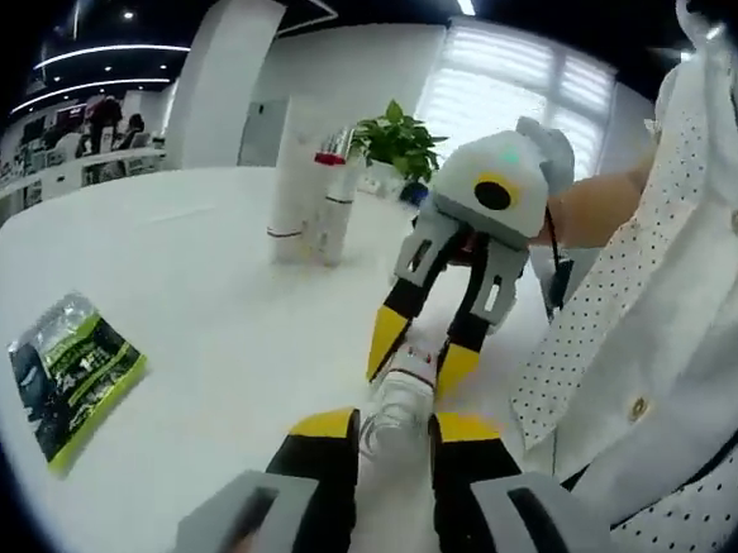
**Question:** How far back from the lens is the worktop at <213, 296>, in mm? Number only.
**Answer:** 218

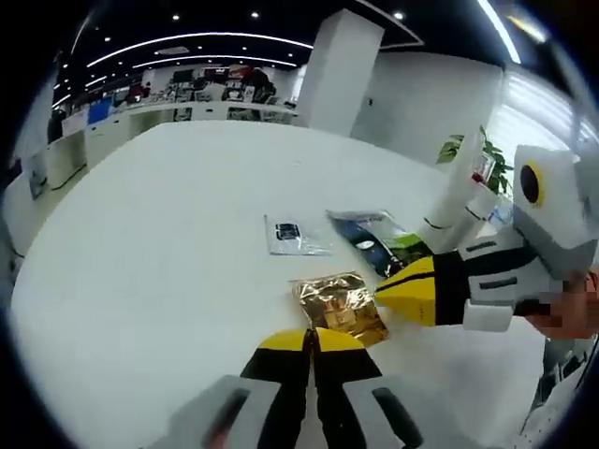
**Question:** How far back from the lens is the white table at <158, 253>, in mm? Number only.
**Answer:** 136

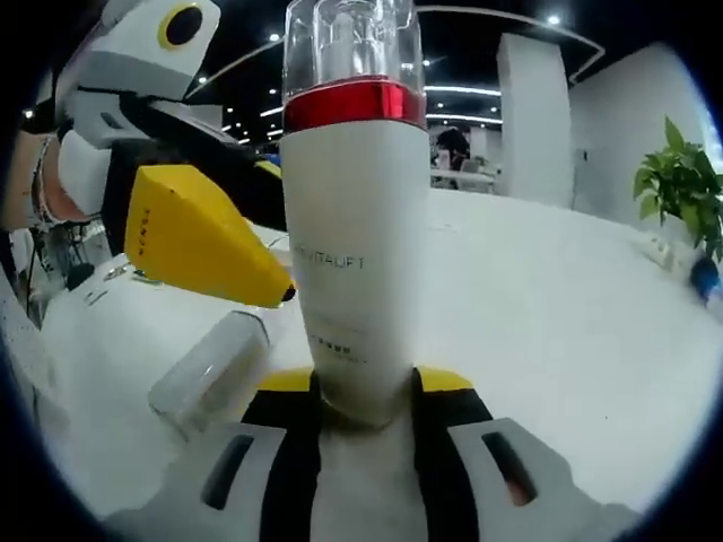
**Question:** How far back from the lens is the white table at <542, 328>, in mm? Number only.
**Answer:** 146

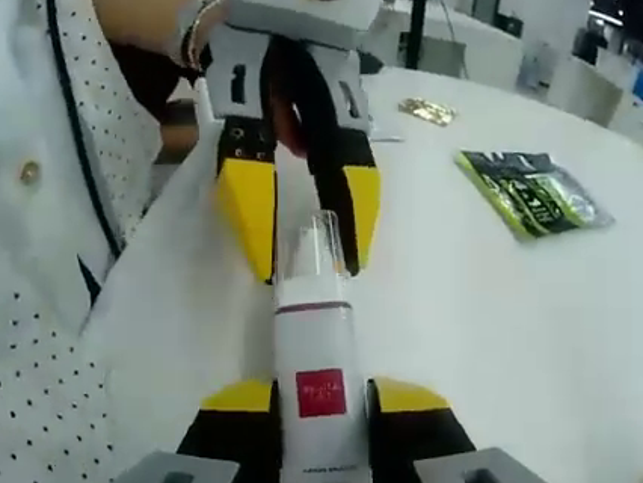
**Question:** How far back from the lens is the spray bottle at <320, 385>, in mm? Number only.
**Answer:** 100

